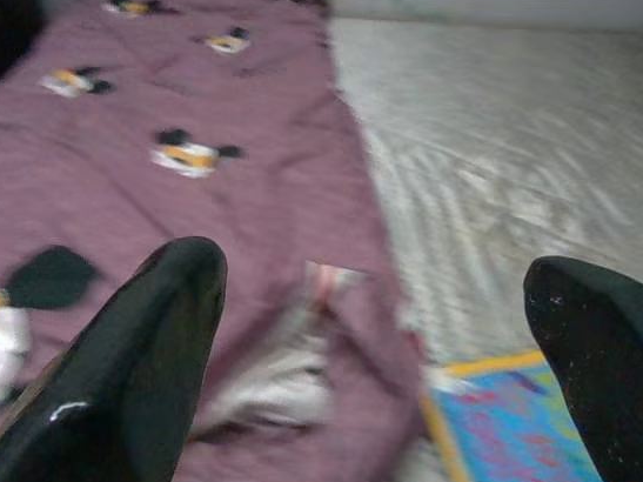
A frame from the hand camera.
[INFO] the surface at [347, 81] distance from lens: 40.0 inches
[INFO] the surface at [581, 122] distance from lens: 37.1 inches
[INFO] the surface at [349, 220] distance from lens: 23.6 inches
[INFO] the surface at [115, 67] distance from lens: 36.7 inches
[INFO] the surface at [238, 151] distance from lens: 29.0 inches
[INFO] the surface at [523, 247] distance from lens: 24.9 inches
